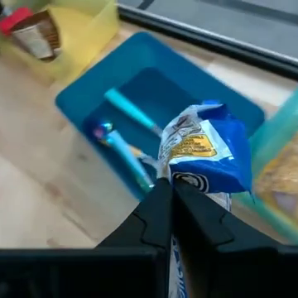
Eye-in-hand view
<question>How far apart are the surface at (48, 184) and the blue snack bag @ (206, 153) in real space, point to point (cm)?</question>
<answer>37.0</answer>
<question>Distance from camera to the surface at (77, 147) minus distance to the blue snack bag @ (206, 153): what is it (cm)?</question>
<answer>33.8</answer>
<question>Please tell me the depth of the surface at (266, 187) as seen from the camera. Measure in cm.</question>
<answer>28.7</answer>
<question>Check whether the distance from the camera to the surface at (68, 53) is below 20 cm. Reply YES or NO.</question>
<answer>NO.</answer>
